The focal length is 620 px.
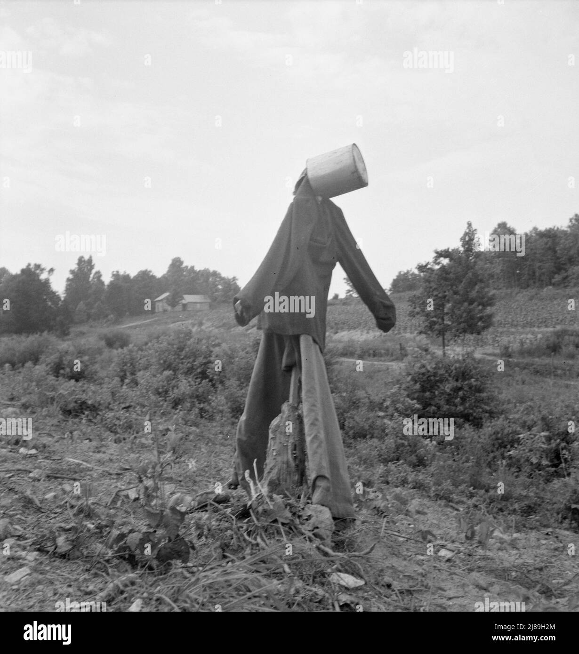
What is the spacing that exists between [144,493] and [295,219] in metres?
1.91

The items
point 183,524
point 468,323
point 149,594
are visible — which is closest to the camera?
point 149,594

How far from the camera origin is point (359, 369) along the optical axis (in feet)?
29.0

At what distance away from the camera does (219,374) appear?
1020 cm

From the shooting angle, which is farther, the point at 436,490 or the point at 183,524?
the point at 436,490

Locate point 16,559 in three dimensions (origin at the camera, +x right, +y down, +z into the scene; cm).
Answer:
(-143, 122, 323)

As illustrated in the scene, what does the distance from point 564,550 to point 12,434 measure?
4936 millimetres

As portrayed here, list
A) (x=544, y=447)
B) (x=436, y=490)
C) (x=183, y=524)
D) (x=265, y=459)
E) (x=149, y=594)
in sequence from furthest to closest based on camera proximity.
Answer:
1. (x=544, y=447)
2. (x=436, y=490)
3. (x=265, y=459)
4. (x=183, y=524)
5. (x=149, y=594)

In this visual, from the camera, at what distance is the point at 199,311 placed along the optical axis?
57.5ft

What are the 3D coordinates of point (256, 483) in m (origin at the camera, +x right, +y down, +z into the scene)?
(-0.21, 1.00, 3.95)

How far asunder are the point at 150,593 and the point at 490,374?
7.69 metres

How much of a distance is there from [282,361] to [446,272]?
42.2 feet

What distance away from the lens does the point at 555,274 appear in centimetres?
1950

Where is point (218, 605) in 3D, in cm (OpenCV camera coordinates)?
(-30, 118, 260)

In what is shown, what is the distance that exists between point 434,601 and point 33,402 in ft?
20.1

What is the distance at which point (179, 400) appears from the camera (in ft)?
30.4

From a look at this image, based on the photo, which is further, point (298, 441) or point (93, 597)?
point (298, 441)

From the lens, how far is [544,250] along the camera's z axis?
64.8ft

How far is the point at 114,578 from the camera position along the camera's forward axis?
301 cm

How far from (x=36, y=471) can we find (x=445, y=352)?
8.22 meters

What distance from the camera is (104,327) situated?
16984mm

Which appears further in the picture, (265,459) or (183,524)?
(265,459)

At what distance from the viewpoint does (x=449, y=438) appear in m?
7.98
